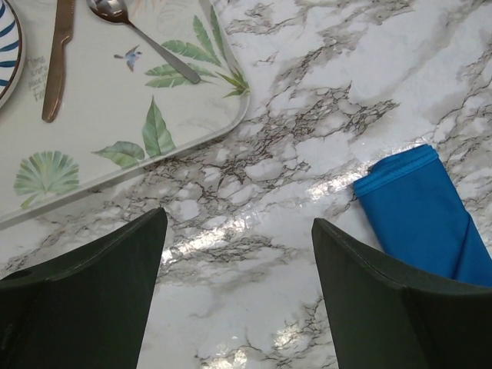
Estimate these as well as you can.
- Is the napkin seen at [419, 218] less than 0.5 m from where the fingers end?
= yep
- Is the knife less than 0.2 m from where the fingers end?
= nope
